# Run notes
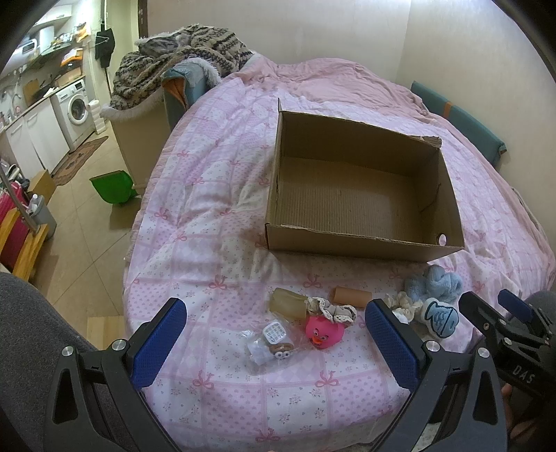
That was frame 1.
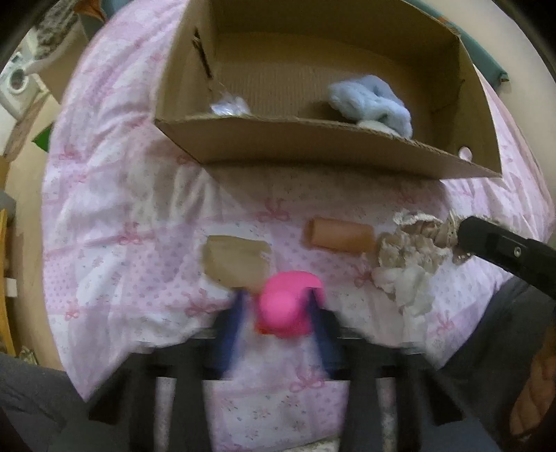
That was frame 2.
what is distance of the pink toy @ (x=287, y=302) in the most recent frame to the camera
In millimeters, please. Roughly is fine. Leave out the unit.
121

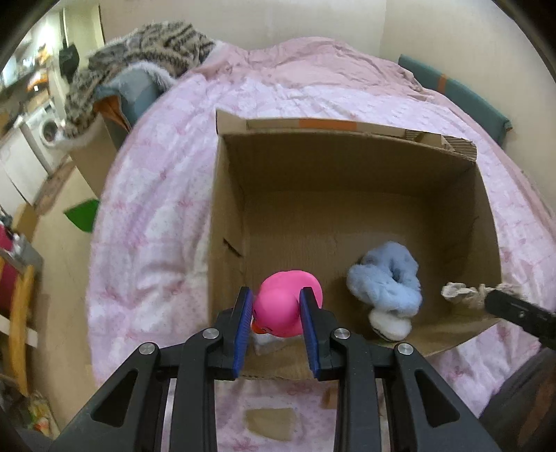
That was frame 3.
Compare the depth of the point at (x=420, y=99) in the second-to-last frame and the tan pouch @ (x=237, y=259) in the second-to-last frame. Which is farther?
point at (x=420, y=99) in the second-to-last frame

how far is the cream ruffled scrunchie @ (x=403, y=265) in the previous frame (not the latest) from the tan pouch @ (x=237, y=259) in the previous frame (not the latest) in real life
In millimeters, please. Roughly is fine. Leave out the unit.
128

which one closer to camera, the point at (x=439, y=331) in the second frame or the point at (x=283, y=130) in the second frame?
point at (x=283, y=130) in the second frame

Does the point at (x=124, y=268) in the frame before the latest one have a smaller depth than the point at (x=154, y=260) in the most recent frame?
yes

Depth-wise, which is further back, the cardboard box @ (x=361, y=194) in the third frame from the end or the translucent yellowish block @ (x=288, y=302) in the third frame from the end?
cardboard box

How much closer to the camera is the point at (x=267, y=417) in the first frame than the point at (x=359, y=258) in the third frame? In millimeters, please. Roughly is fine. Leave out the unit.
77

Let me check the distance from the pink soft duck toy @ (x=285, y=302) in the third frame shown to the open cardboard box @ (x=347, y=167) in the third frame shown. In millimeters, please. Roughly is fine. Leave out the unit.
156

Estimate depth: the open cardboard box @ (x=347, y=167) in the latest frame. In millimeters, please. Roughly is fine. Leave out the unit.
205

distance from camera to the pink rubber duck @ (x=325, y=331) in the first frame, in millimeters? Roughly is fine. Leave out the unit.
202

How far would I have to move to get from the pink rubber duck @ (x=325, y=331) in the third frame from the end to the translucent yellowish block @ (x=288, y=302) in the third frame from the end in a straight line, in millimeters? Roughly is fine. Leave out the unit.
59

